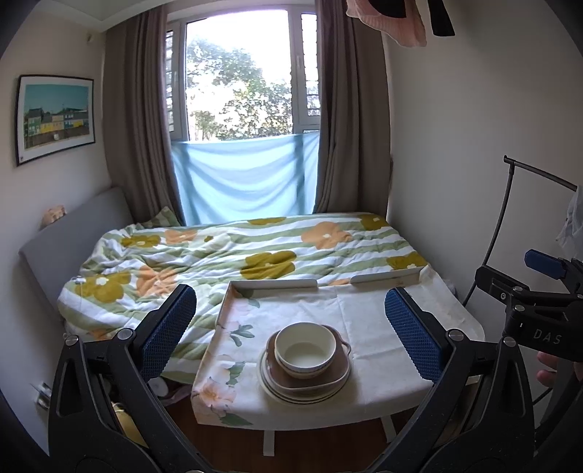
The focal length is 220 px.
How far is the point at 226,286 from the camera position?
93.3 centimetres

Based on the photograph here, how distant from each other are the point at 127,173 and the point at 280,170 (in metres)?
1.261

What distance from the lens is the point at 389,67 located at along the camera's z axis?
46.77 inches

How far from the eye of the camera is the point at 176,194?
5.209 ft

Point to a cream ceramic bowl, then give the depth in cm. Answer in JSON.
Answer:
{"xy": [305, 349], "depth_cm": 43.1}

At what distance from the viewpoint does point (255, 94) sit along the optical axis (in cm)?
149.5

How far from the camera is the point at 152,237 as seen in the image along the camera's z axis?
1.276 meters

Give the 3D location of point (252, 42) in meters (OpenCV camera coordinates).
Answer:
(-0.319, -1.477, 1.311)

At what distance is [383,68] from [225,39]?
1265 mm

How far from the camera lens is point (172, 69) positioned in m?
1.299

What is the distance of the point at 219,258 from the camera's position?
114.6cm

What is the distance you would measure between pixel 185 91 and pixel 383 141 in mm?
1597

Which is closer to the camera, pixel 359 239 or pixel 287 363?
pixel 287 363

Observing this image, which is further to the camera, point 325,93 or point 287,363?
point 325,93

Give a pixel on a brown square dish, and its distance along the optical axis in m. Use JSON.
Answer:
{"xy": [292, 381], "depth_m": 0.350}

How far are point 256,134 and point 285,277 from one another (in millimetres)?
1157

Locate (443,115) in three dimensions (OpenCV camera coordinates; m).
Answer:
(0.748, -0.551, 0.822)

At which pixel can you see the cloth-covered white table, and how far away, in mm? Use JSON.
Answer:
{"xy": [383, 349], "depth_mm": 411}

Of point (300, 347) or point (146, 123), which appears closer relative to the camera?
point (300, 347)

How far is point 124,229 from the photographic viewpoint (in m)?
1.255
